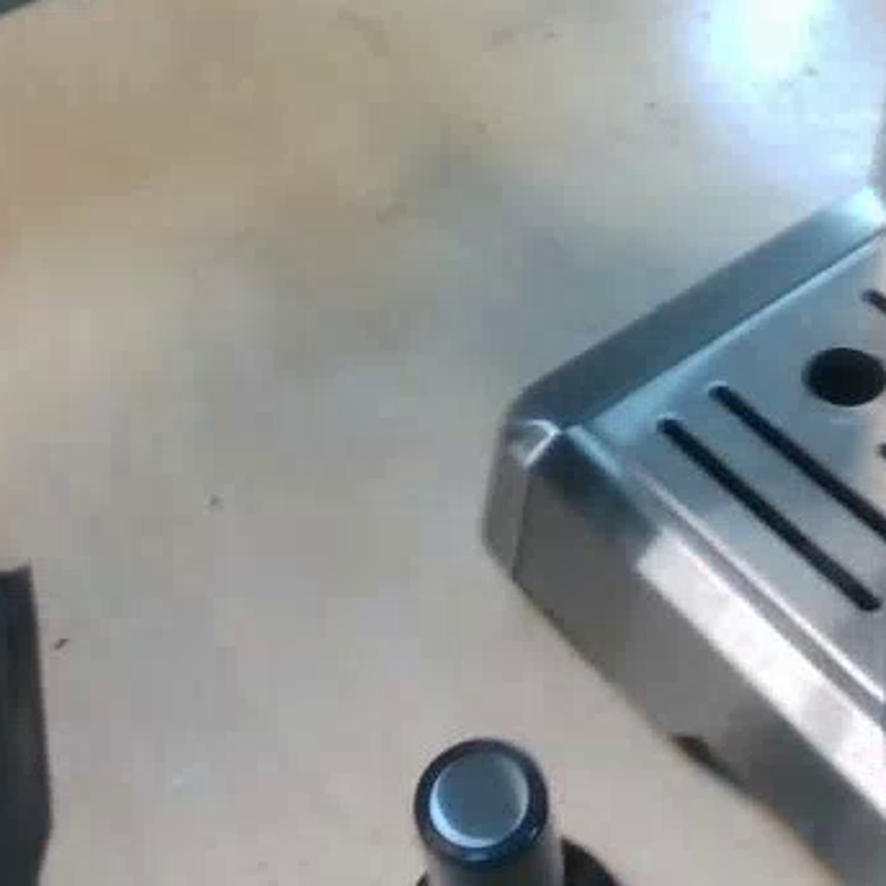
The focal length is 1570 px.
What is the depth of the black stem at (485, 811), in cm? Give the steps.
Actual size ~ 2.5 cm
Opposite edges: (413, 811), (552, 811)
Apparent size = 552 - 413 = 139 px
Distance = focal length * actual size / apparent size = 1570 * 2.5 / 139 = 28.2 cm
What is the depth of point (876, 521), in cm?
33.3
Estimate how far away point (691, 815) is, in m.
0.350
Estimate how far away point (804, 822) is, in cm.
31.8
